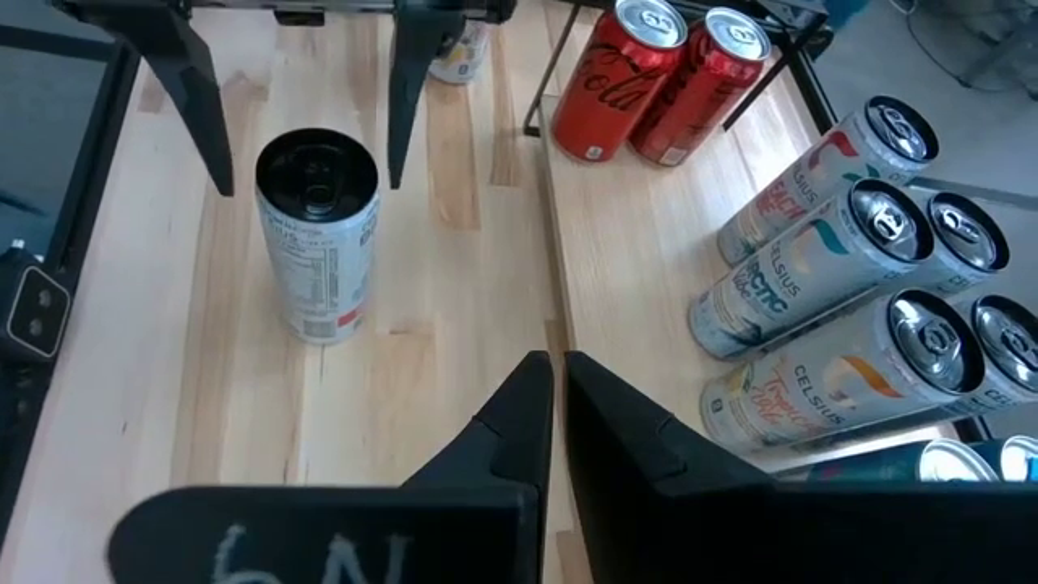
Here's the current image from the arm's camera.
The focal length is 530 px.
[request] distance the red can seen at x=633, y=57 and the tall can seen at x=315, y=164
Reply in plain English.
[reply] The straight-line distance between the red can seen at x=633, y=57 and the tall can seen at x=315, y=164 is 8.9 in.
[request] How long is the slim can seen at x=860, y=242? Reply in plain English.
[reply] Measured along its longest side, the slim can seen at x=860, y=242 is about 6.2 in.
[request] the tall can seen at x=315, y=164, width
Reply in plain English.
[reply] The width of the tall can seen at x=315, y=164 is 2.0 in.
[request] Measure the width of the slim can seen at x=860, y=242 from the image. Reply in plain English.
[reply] Side to side, the width of the slim can seen at x=860, y=242 is about 2.0 in.
